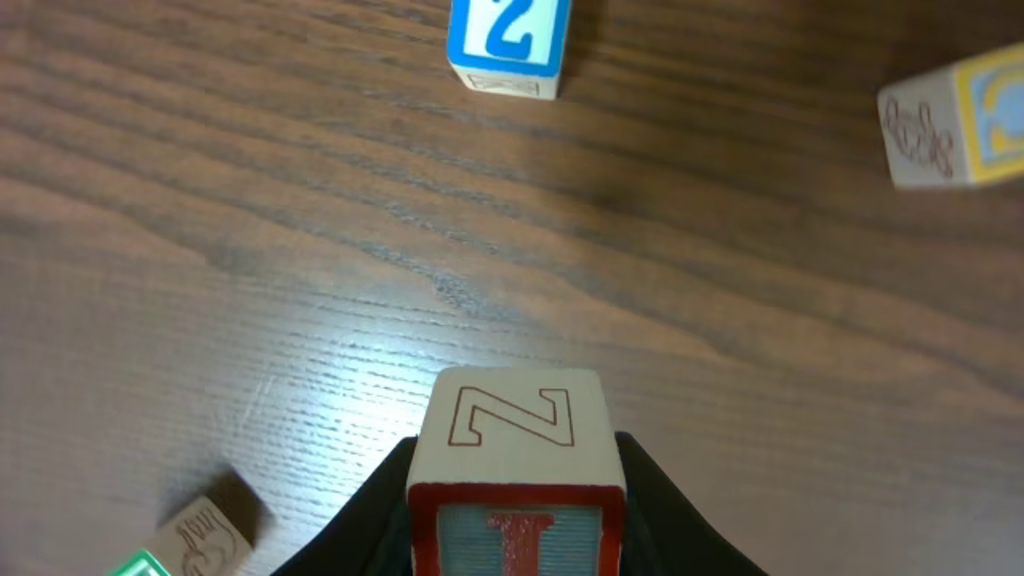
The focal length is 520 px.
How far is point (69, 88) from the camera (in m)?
0.175
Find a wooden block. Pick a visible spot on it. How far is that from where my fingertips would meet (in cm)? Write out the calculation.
Where the fingertips would meet: pixel (506, 476), depth ≈ 9.5 cm
Wooden block: pixel (506, 32), depth ≈ 13.1 cm
Ahead = object depth - fingertip depth = 13.1 - 9.5 = 3.6 cm
Right of the fingertips ≈ 0.0 cm
Down from the fingertips ≈ -9.9 cm
Distance = √(ahead² + right² + down²) = √(3.6² + 0.0² + (-9.9)²) = 10.5 cm
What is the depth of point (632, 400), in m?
0.176
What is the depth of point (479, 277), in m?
0.173
